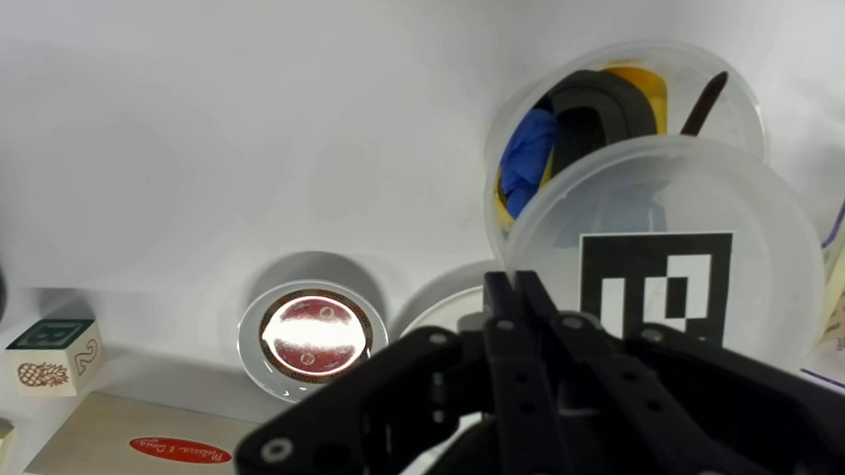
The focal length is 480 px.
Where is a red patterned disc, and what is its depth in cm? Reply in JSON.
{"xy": [313, 339], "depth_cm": 29.2}
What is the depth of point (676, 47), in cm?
24.7
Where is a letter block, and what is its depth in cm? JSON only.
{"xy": [55, 356], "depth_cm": 25.2}
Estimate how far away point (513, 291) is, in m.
0.151
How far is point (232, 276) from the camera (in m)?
0.278
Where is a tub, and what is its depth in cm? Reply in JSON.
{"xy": [700, 66], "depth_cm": 25.1}
